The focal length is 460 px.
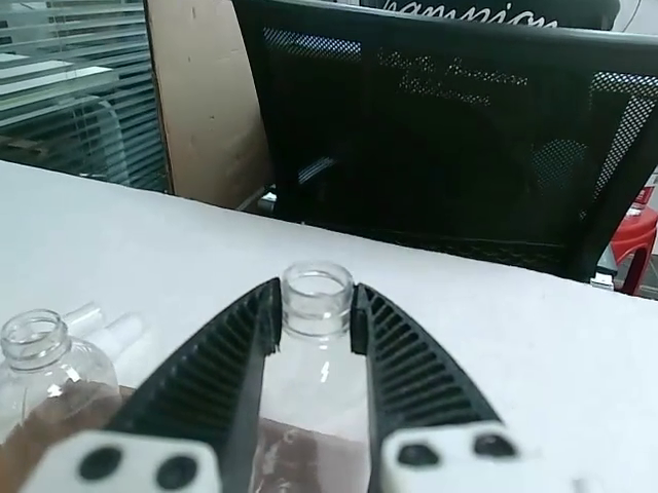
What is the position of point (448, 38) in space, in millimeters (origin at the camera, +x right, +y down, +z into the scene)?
(100, -187, 418)

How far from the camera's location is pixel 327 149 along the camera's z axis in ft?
1.795

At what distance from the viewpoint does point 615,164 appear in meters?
0.448

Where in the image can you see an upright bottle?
[309, 371]

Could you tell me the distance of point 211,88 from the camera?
1151mm

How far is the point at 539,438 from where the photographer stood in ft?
0.934

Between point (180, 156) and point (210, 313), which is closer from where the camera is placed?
point (210, 313)

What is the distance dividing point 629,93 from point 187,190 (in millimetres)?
995

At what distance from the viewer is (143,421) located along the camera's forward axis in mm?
85

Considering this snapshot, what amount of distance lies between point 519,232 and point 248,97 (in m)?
1.016

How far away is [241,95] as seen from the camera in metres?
1.289

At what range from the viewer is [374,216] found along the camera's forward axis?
582mm

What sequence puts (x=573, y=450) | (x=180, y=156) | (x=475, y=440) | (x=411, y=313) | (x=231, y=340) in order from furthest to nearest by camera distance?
1. (x=180, y=156)
2. (x=411, y=313)
3. (x=573, y=450)
4. (x=231, y=340)
5. (x=475, y=440)

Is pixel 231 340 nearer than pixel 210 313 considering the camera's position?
Yes

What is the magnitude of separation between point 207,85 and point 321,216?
2.302 feet

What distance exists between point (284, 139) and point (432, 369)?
49.3cm

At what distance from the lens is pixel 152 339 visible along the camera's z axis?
0.327m

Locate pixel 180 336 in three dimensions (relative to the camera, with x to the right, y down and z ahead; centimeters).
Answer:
(-11.2, 6.4, 33.4)
